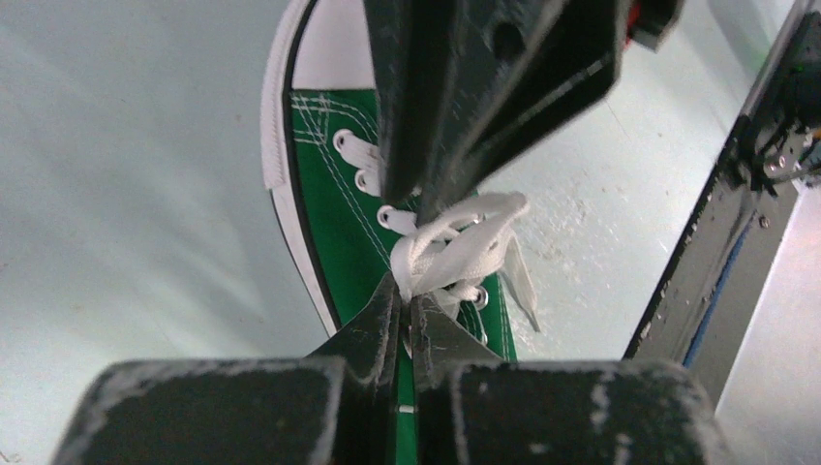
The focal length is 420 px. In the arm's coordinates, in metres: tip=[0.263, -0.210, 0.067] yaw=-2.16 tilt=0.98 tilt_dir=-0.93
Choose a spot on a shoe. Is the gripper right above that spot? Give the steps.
Shoe: pixel (343, 232)
Going straight down, the gripper lands at: (351, 271)
Offset right in the picture ≈ -0.014 m
Offset up in the picture ≈ 0.019 m
Picture right, in the arm's axes = (cos(yaw), sin(yaw)) = (cos(-2.16), sin(-2.16)) = (-0.556, -0.831)
Picture up, in the arm's axes = (-sin(yaw), cos(yaw)) = (0.831, -0.556)
Move = offset right · picture right + offset up · picture up = -0.014 · (-0.556, -0.831) + 0.019 · (0.831, -0.556) = (0.024, 0.001) m
Goal = tip + move = (0.263, -0.210) + (0.024, 0.001) = (0.287, -0.209) m
Distance to move = √(0.024² + 0.001²) = 0.024 m
Lined up (within 0.02 m)? 0.024 ≥ 0.02, so no
